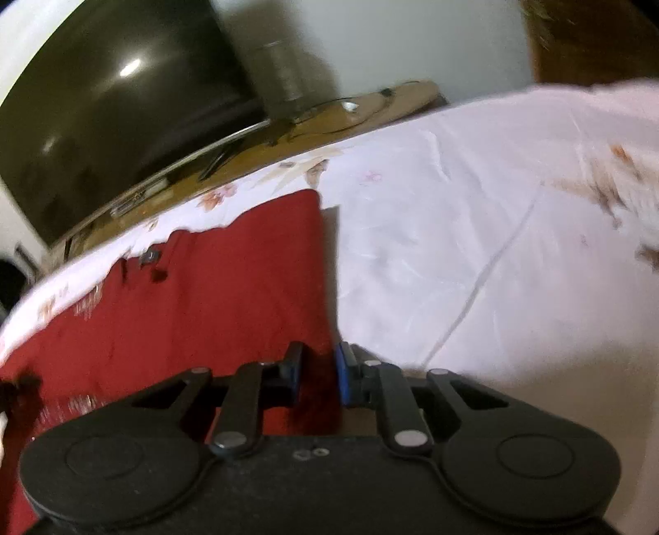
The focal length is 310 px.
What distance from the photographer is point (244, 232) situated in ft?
0.824

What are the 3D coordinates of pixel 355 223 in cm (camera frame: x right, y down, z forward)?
(2.4, -4.6, 23.6)

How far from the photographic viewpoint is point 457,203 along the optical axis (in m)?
0.214

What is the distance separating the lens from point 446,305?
0.158 m

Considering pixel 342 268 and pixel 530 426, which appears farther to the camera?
pixel 342 268

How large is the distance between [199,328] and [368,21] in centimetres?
104.7

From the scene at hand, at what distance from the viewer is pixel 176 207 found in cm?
42.1

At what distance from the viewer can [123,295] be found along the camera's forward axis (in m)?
0.283

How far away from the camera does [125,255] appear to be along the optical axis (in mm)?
384

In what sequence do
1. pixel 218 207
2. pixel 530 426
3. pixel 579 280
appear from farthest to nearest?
pixel 218 207, pixel 579 280, pixel 530 426

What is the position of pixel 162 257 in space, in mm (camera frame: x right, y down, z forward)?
(-180, -27, 303)

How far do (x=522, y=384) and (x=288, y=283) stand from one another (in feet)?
0.490

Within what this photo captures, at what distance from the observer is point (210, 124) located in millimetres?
728

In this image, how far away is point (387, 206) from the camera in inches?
9.44

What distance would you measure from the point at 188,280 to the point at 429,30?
1.076 meters

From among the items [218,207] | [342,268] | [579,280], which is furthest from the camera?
[218,207]

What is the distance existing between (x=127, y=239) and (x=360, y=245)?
412 mm

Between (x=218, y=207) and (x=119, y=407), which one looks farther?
(x=218, y=207)

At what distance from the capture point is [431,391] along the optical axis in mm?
82

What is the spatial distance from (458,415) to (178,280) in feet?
0.838

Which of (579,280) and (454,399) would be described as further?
(579,280)

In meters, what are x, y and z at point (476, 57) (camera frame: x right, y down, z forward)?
(0.540, -0.799, 0.768)

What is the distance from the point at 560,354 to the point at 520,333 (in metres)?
0.025
